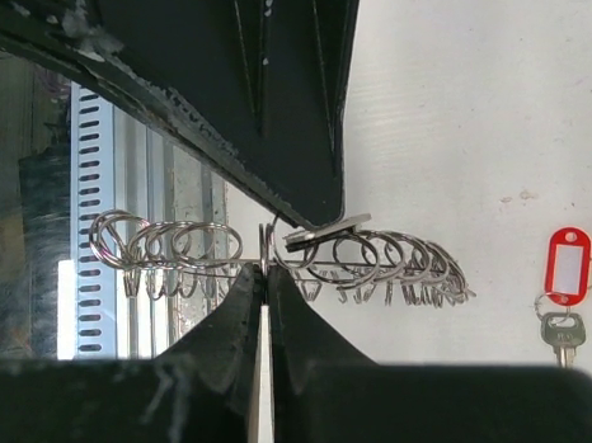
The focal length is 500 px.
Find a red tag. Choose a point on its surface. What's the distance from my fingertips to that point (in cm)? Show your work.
Where the fingertips would meet: pixel (266, 274), depth ≈ 14.9 cm
Red tag: pixel (567, 268), depth ≈ 30.6 cm
Ahead = object depth - fingertip depth = 30.6 - 14.9 = 15.7 cm
Right of the fingertips ≈ 18.6 cm
Down from the fingertips ≈ 1.6 cm
Straight-line distance = sqrt(ahead^2 + right^2 + down^2) = sqrt(15.7^2 + 18.6^2 + 1.6^2) = 24.4 cm
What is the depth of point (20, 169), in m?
0.41
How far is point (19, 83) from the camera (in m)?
0.42
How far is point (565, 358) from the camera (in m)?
0.30
